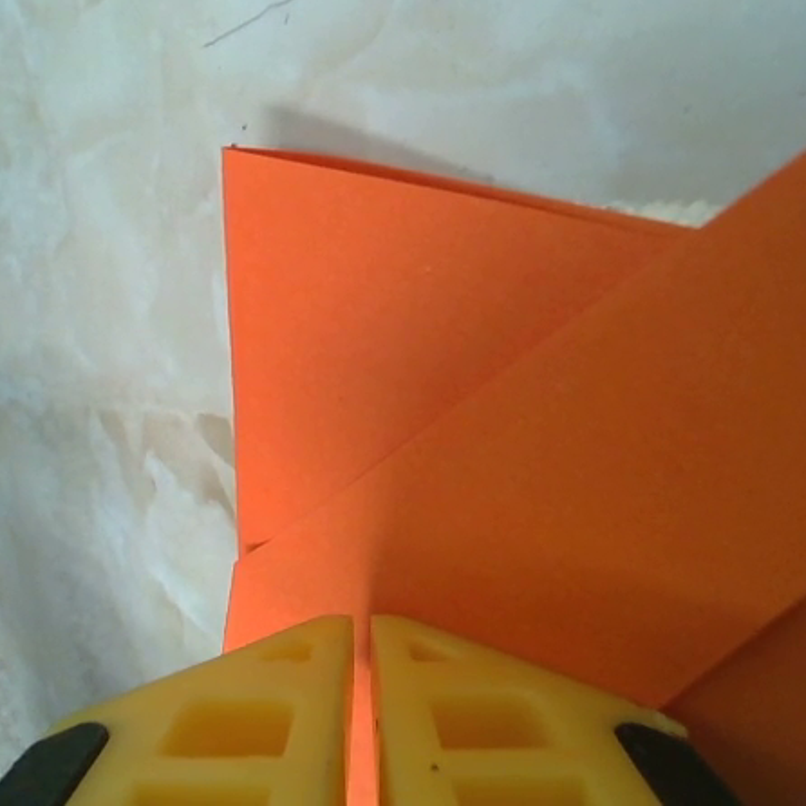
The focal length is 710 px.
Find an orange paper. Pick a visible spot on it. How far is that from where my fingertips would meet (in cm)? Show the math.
Where the fingertips would meet: at (366, 648), depth ≈ 9.3 cm
Orange paper: at (700, 449), depth ≈ 5.8 cm
Forward = object depth - fingertip depth = 5.8 - 9.3 = -3.5 cm
Right of the fingertips ≈ 2.7 cm
Down from the fingertips ≈ -3.0 cm
Straight-line distance = √(forward² + right² + down²) = √((-3.5)² + 2.7² + (-3.0)²) = 5.3 cm
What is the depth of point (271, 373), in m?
0.092
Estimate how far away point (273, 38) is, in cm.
8.2
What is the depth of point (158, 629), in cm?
14.4
